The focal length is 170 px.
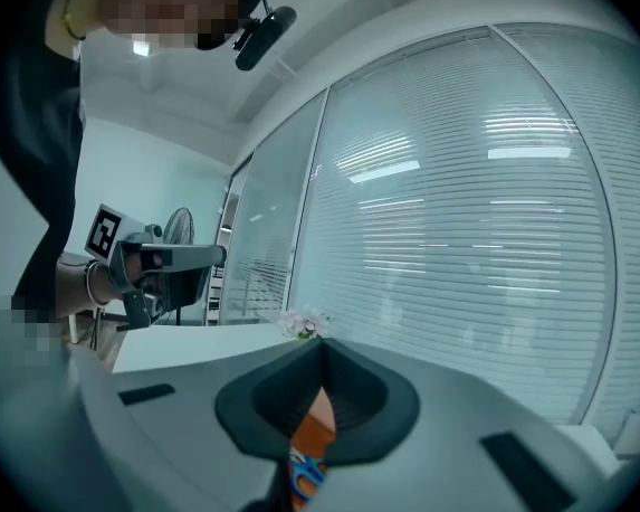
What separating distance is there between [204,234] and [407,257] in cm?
268.5

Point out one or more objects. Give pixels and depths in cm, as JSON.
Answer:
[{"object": "white desk", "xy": [185, 350], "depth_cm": 42.2}]

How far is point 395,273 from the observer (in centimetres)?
46.6

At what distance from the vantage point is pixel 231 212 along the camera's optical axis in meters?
2.43

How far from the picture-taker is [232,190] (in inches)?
94.55

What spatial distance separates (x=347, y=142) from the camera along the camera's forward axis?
0.70 m

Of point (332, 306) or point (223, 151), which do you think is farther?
point (223, 151)

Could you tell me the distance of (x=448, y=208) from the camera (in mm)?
386

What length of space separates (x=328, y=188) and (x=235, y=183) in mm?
2273

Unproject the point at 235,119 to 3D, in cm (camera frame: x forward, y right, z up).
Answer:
(232.3, -149.9, 240.5)

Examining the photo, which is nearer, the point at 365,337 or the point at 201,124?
the point at 365,337

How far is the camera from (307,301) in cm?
70.1

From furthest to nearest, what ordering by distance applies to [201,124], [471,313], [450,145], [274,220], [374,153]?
[201,124] → [274,220] → [374,153] → [450,145] → [471,313]

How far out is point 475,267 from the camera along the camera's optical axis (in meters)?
0.32

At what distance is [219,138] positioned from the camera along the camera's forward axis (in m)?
2.30

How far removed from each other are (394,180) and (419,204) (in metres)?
0.13

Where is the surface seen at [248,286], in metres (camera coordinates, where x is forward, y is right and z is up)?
(1.140, -0.509, -0.217)

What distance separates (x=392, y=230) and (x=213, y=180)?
9.195ft
